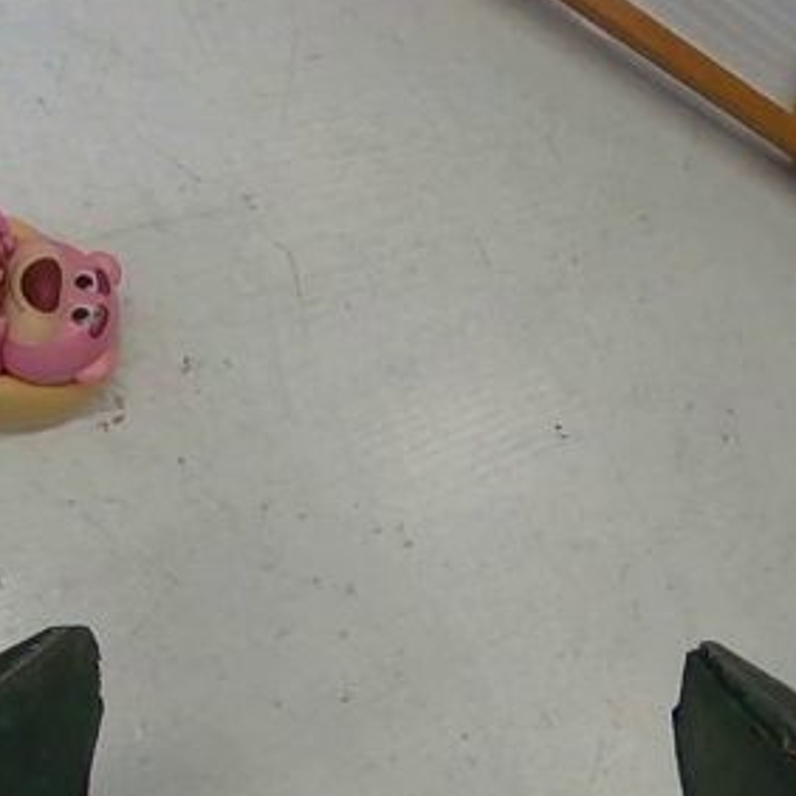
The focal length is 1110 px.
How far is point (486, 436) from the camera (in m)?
0.351
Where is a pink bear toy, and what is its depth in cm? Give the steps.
Position in the image: (52, 337)
Edges: (29, 383), (52, 241)
Span in the image = √((52 − 29)² + (383 − 241)²) = 144 px
Real span ≈ 3.5 cm
Depth = focal length × real span ÷ span in the image = 1110 × 3.5 ÷ 144 = 27.0 cm
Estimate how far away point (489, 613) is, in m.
0.337
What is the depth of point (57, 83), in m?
0.316
